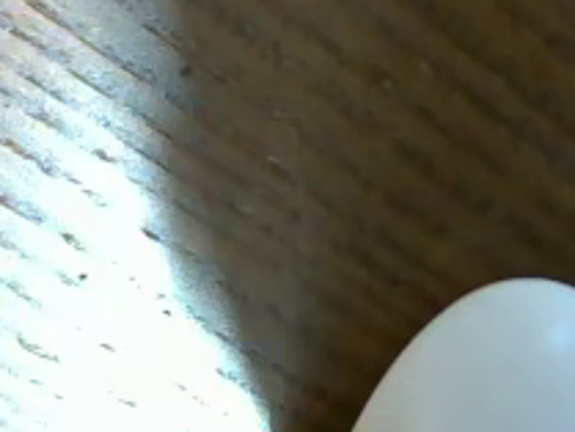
distance the point at [452, 394] to the point at [499, 191] (m) ... 0.019
the point at [499, 191] depth (from camera) (m) ... 0.079
the point at [17, 287] distance to camera (m) ... 0.093
depth at the point at [229, 20] (m) ... 0.078
